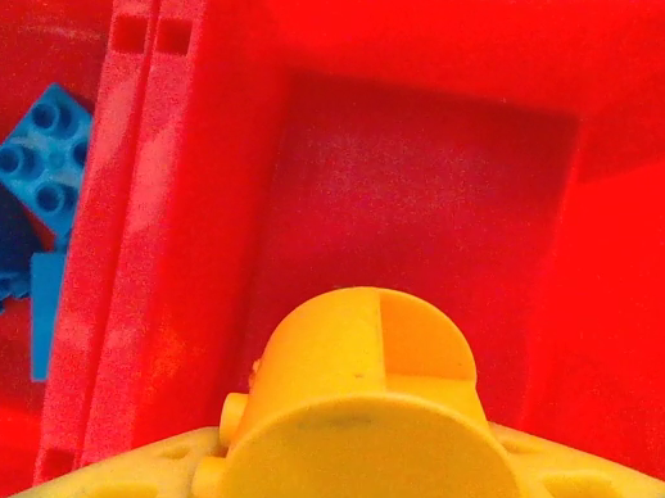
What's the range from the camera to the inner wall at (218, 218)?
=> about 13.3 cm
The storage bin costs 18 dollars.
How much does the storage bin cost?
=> The storage bin costs 18 dollars.
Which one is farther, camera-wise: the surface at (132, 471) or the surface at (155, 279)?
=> the surface at (155, 279)
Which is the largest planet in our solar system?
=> Jupiter is the largest planet in our solar system.
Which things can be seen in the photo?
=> Plastic bins, toy bricks, a gripper
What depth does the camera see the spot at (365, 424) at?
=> about 5.8 cm
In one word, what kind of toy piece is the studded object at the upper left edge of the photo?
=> Brick
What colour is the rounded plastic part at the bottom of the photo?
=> It is yellow.
